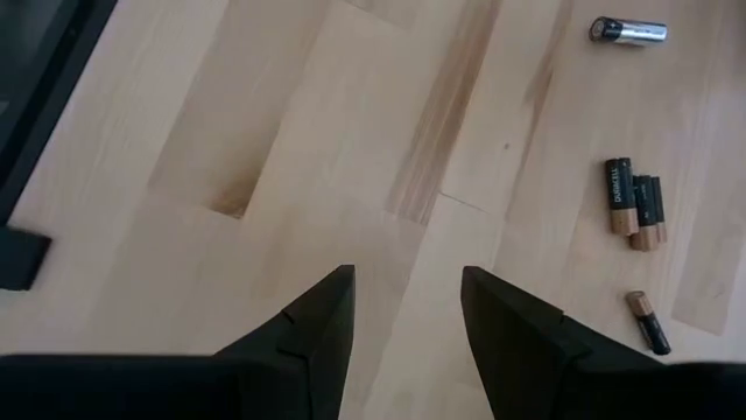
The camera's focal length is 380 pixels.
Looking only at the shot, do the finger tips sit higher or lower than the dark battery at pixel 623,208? Lower
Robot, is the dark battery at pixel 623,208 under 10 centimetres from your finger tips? No
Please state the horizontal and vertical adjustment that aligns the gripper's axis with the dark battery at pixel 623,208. 14.6 centimetres right, then 2.5 centimetres down
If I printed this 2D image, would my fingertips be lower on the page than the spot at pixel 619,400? No
